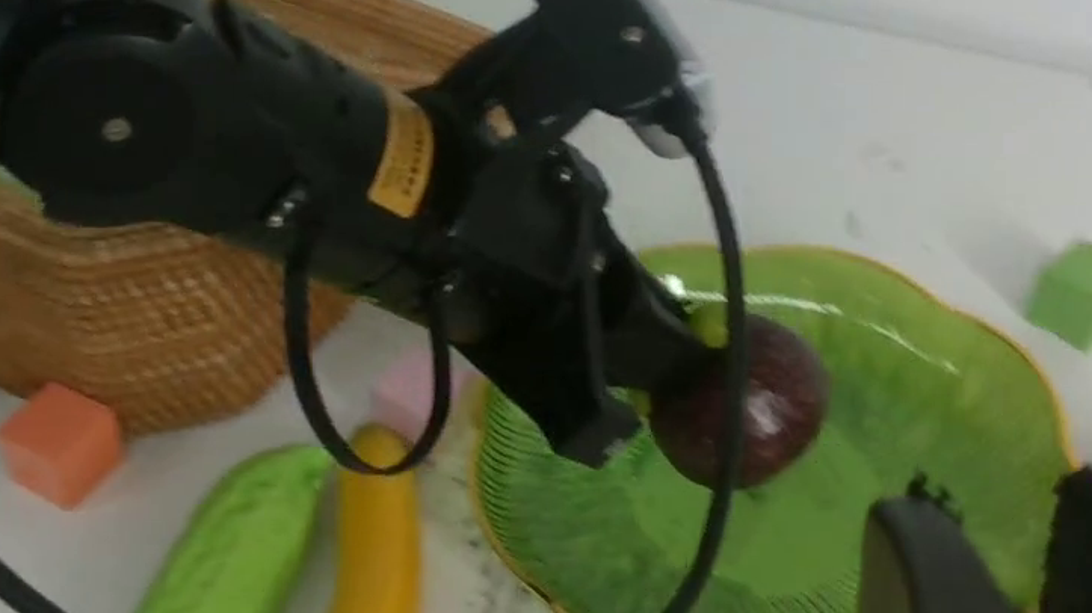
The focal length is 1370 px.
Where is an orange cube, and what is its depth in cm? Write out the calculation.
Location: (61, 440)
Endpoints: (21, 484), (100, 405)
Size in the image = √((100 − 21)² + (484 − 405)²) = 112 px
Physical size ≈ 4.8 cm
Depth = focal length × physical size / size in the image = 1370 × 4.8 / 112 = 58.7 cm
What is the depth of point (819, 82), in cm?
82.1
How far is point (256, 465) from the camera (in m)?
0.558
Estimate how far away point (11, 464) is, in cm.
59.5
